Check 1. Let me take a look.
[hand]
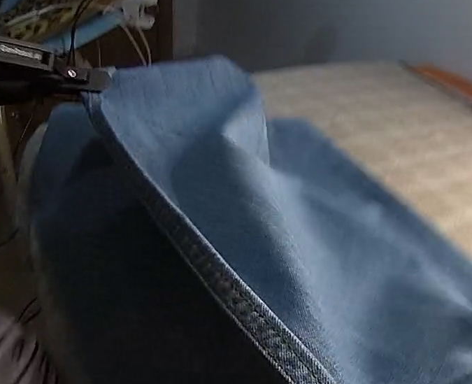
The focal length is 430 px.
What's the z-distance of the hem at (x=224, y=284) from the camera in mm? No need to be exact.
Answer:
131 millimetres
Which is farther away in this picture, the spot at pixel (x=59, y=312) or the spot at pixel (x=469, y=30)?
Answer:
The spot at pixel (x=469, y=30)
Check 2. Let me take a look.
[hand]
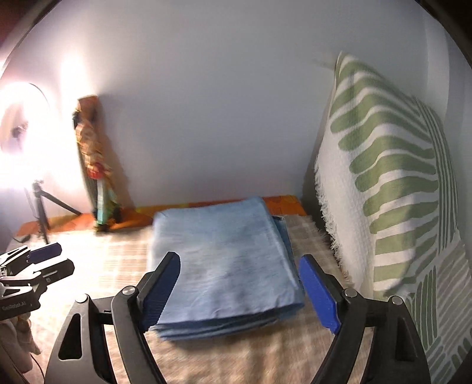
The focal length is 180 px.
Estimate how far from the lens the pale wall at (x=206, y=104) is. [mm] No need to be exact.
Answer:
333 millimetres
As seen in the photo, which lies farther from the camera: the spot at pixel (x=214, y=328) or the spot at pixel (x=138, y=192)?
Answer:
The spot at pixel (x=138, y=192)
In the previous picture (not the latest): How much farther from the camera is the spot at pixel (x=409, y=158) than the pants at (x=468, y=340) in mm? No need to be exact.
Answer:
212 millimetres
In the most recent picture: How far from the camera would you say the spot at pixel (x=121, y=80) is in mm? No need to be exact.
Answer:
256 millimetres
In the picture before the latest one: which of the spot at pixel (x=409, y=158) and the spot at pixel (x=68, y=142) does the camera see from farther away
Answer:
The spot at pixel (x=409, y=158)
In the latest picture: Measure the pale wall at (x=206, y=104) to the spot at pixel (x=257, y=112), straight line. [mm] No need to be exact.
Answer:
113 millimetres
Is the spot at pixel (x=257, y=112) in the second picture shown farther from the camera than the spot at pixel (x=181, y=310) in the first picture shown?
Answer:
Yes
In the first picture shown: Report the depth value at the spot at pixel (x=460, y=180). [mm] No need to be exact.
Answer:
378 millimetres
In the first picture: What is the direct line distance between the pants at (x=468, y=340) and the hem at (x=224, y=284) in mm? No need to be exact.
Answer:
151 millimetres
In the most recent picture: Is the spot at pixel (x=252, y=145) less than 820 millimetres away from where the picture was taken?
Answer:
Yes
